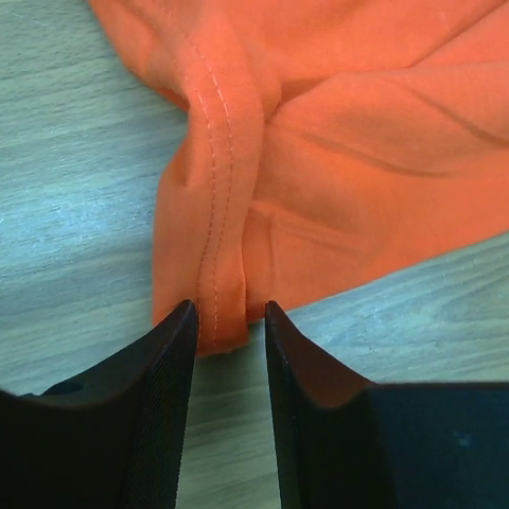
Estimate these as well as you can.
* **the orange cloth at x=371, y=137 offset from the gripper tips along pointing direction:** 0.052 m
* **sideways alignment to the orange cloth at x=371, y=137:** 0.053 m to the right
